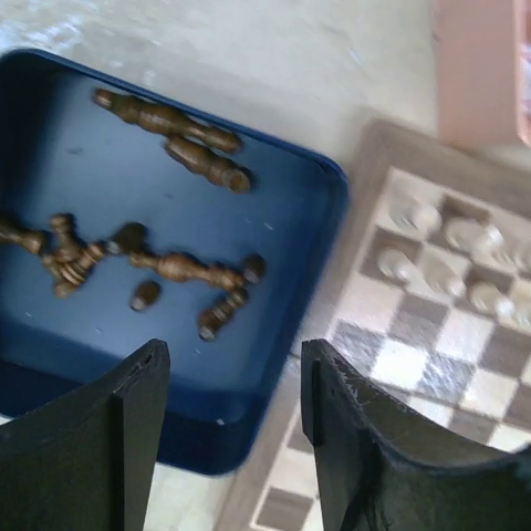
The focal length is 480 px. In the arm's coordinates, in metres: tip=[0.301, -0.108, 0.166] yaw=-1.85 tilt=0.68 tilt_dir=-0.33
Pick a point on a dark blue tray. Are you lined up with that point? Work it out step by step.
Dark blue tray: at (16, 345)
Where the gripper would land, going straight down: (242, 276)
Offset right in the picture ≈ -0.143 m
Offset up in the picture ≈ -0.046 m
Picture right, in the arm's axes = (cos(yaw), sin(yaw)) = (cos(-1.85), sin(-1.85)) = (-0.276, -0.961)
Picture up, in the arm's axes = (-sin(yaw), cos(yaw)) = (0.961, -0.276)
Move = offset right * picture right + offset up * picture up = -0.143 * (-0.276, -0.961) + (-0.046) * (0.961, -0.276) = (-0.005, 0.150) m
New position = tip + move = (0.301, -0.108) + (-0.005, 0.150) = (0.296, 0.042) m
Distance to move = sqrt((-0.005)^2 + 0.150^2) = 0.150 m
Lined up (within 0.02 m)? 0.150 >= 0.02, so no
